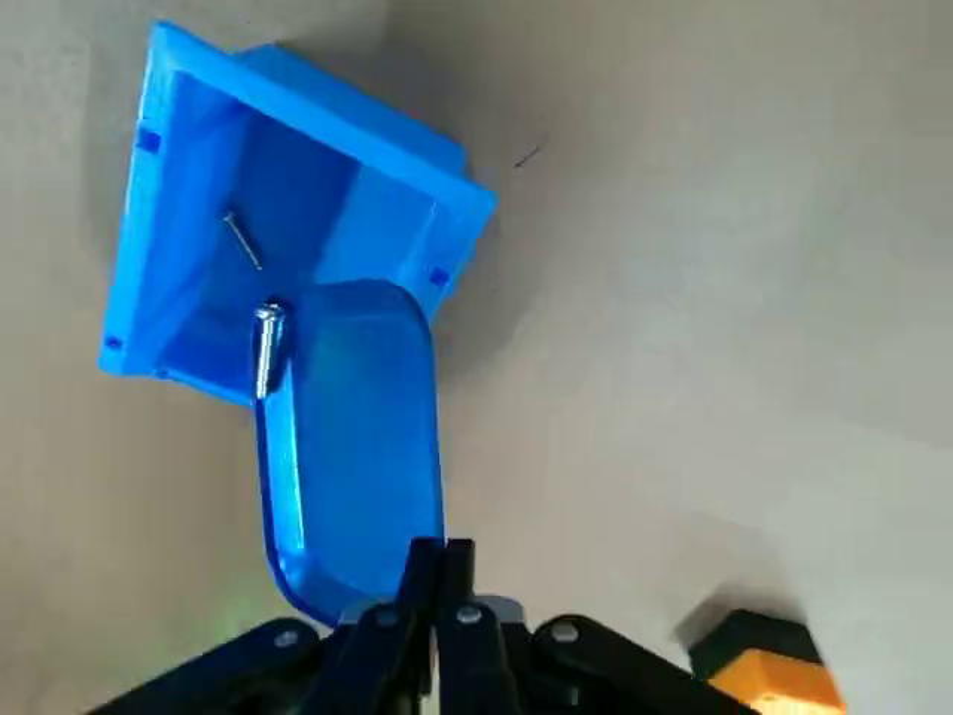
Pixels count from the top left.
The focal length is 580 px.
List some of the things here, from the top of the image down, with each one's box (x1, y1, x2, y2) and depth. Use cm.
1. blue plastic bin: [100, 22, 494, 405], 26.3 cm
2. metal screw: [223, 210, 264, 271], 27.3 cm
3. silver metal bolt: [255, 302, 284, 399], 16.8 cm
4. orange and black block: [689, 611, 846, 715], 42.2 cm

